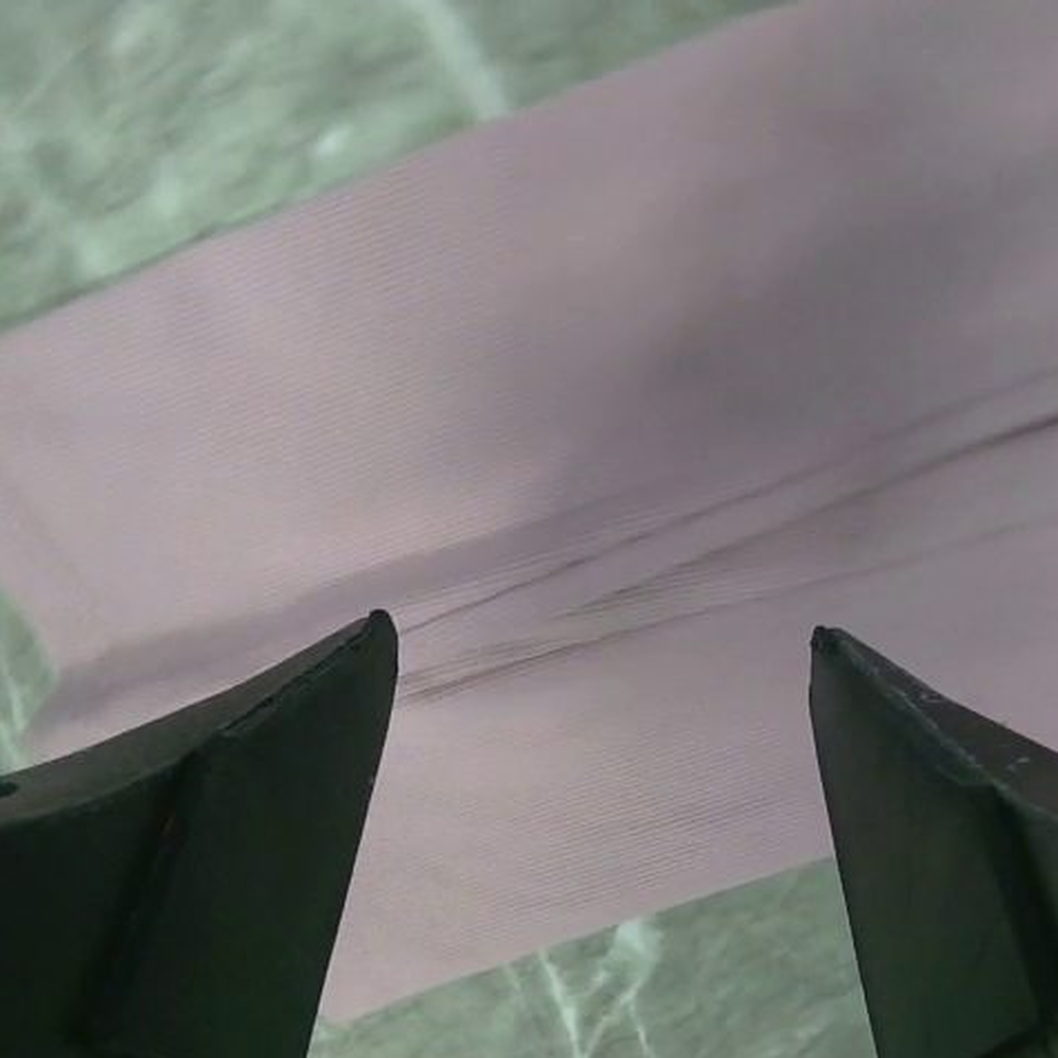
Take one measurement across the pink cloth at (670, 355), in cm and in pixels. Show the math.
True size ≈ 18.1 cm
Opposite edges: (581, 89), (821, 805)
Apparent size = √((821 - 581)² + (805 - 89)²) = 755 px
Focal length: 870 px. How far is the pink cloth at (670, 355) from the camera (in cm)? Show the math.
Depth = focal length · true size / apparent size = 870 · 18.1 / 755 = 20.9 cm
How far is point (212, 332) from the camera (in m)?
0.195
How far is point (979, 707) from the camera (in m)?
0.219
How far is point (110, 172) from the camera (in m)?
0.185
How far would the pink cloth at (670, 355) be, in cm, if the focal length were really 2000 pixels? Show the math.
Depth = focal length · true size / apparent size = 2000 · 18.1 / 755 = 47.9 cm
